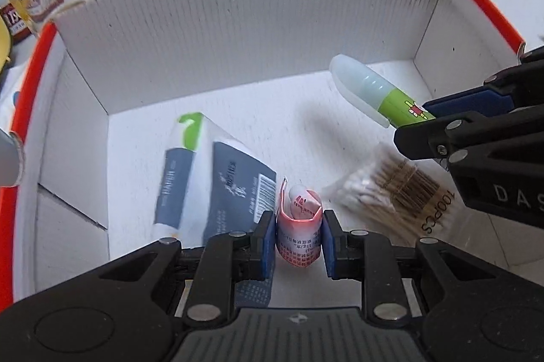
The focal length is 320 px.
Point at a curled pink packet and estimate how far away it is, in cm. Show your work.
Position in the image: (297, 236)
Edge pixels: (277, 222), (320, 224)
Apparent span = √((320 − 277)² + (224 − 222)²) = 43 px
Real span ≈ 1.9 cm
Distance = focal length × real span / apparent span = 320 × 1.9 / 43 = 14.1 cm
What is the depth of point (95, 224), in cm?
17.0
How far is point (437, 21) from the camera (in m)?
0.223
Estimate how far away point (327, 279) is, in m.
0.182
